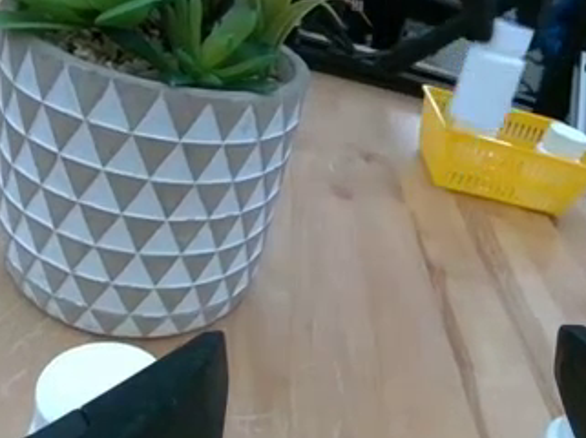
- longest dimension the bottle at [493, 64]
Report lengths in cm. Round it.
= 7
